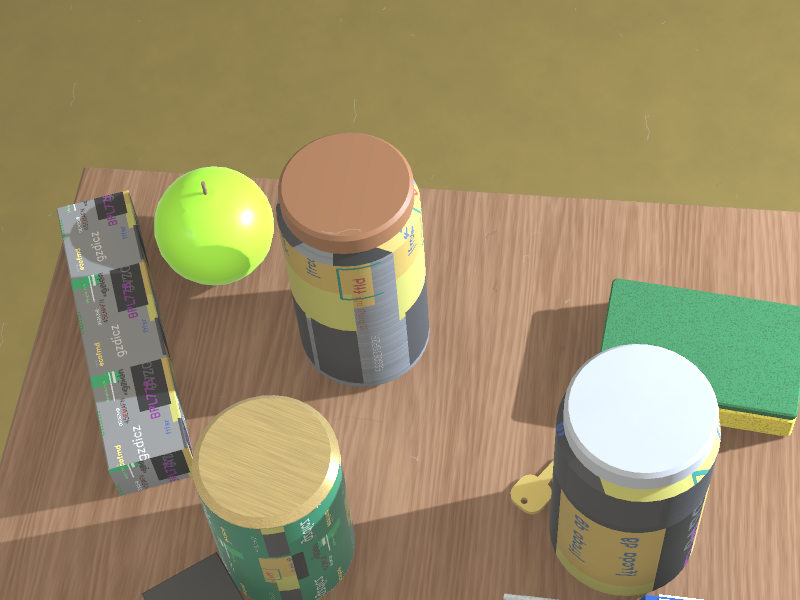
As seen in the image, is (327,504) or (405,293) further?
(405,293)

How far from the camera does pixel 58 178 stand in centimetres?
200.0

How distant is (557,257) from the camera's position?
0.960 meters

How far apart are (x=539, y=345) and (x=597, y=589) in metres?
0.160

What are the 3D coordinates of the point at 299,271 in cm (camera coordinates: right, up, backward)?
(-5.4, 1.5, -82.9)

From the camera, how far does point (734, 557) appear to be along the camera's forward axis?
847 mm

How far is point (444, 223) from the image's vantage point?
0.978 metres

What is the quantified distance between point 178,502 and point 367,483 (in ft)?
0.353

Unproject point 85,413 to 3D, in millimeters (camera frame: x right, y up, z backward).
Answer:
(-185, -67, -917)

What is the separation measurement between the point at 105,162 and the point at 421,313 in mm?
1205

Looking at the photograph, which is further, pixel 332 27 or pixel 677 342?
pixel 332 27

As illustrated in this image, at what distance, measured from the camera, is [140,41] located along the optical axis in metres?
2.121

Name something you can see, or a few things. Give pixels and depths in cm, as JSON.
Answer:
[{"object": "can", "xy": [275, 498], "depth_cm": 75.9}, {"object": "key", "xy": [533, 491], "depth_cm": 87.1}]

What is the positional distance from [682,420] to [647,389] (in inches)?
0.90

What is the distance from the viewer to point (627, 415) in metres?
0.737

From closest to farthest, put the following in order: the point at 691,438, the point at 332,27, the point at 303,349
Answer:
the point at 691,438 < the point at 303,349 < the point at 332,27

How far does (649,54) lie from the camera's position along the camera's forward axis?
2062mm

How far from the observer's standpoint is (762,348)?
2.909 ft
